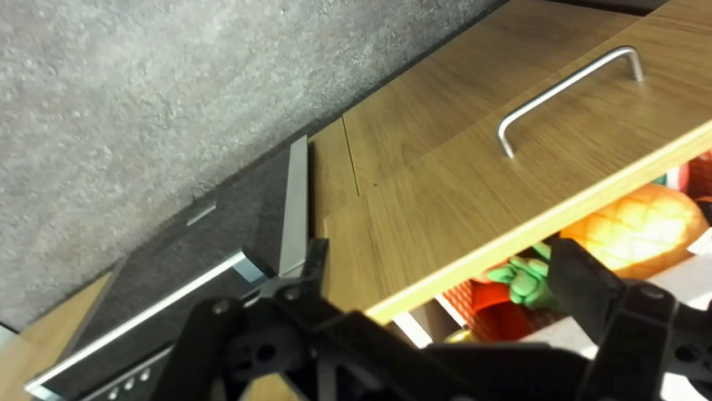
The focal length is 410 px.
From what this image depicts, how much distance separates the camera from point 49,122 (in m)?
1.01

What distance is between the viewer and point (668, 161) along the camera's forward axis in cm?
24.0

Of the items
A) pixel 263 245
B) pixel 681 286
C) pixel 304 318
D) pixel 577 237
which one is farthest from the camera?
pixel 263 245

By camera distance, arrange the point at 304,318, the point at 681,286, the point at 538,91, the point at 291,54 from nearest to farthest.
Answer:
the point at 304,318 < the point at 681,286 < the point at 538,91 < the point at 291,54

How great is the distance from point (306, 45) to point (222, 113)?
275mm

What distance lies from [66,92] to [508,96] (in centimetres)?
99.9

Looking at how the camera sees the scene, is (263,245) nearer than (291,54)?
Yes

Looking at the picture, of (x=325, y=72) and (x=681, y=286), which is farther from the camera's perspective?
(x=325, y=72)

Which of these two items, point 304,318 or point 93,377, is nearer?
point 304,318

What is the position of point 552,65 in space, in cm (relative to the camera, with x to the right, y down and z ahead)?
(27.7, -19.2, 57.8)

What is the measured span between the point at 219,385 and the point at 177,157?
1.11m

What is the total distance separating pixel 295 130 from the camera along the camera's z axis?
3.524ft

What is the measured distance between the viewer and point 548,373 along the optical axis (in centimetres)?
8.8

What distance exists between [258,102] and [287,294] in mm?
985

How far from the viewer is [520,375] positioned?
0.09 m

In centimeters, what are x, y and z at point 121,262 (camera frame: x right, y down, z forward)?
(-61.0, 15.9, 105.6)

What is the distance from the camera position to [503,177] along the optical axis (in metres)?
0.30

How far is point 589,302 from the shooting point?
131 mm

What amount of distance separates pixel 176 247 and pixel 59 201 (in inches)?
19.59

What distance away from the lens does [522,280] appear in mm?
330

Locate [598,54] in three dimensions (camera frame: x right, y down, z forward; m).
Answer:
(0.202, -0.123, 0.342)

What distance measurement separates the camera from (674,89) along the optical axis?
0.867 ft

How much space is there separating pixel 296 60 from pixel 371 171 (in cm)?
47.5
